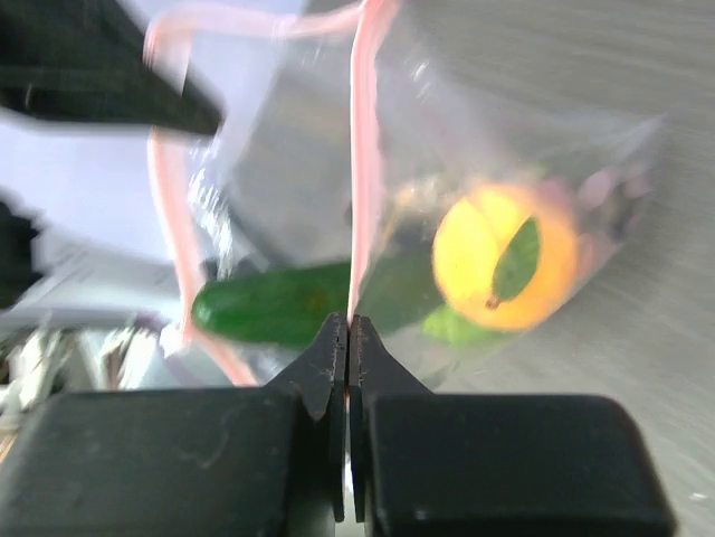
### Let me know the depth of pixel column 257, row 123.
A) 74.3 cm B) 111.4 cm C) 49.5 cm
A

### Between pixel column 222, row 201 and pixel column 354, row 370, which is nearer the lens?
A) pixel column 354, row 370 B) pixel column 222, row 201
A

### Range to pixel column 648, row 340?
A) 21.9 cm B) 36.0 cm C) 13.3 cm
B

